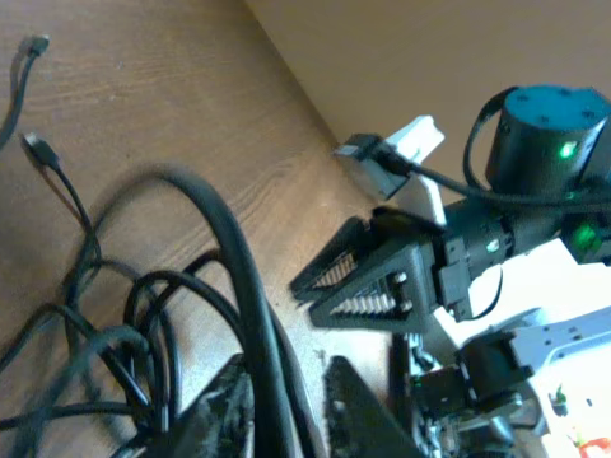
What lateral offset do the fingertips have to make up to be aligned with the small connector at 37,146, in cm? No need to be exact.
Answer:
The lateral shift required before the jaws line up with the small connector at 37,146 is 17 centimetres left.
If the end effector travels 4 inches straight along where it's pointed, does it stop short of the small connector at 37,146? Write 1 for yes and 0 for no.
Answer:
1
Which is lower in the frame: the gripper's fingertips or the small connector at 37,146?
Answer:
In the frame, the gripper's fingertips appear lower than the small connector at 37,146.
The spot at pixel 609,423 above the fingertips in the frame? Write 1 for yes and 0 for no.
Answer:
0.
